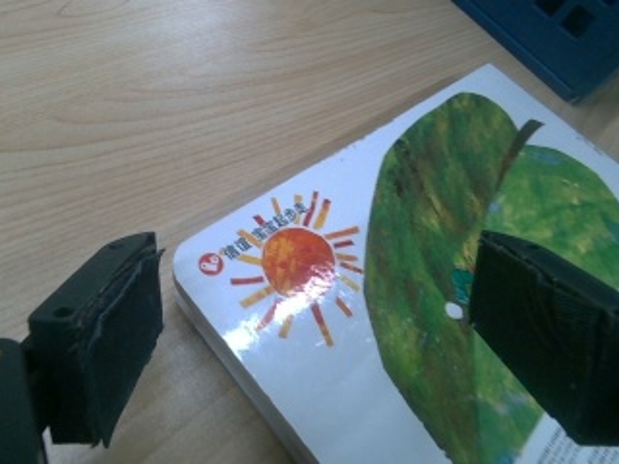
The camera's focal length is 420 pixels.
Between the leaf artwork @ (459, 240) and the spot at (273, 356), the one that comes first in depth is the spot at (273, 356).
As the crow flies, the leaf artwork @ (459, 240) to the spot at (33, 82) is 16.3 cm.
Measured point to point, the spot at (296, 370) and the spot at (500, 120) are 13.9 cm apart.
